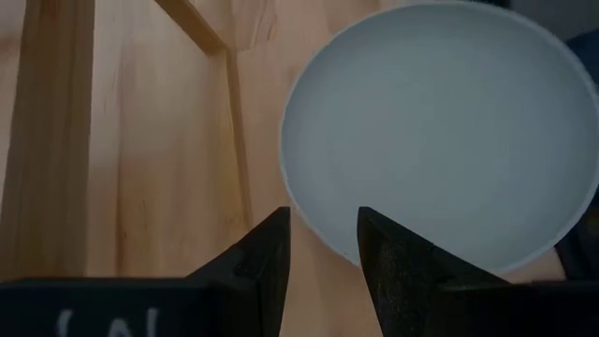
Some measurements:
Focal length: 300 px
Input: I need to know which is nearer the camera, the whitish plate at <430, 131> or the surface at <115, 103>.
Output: the whitish plate at <430, 131>
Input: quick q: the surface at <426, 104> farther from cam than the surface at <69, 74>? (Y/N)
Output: Y
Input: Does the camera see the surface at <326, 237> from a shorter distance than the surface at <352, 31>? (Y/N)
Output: Y
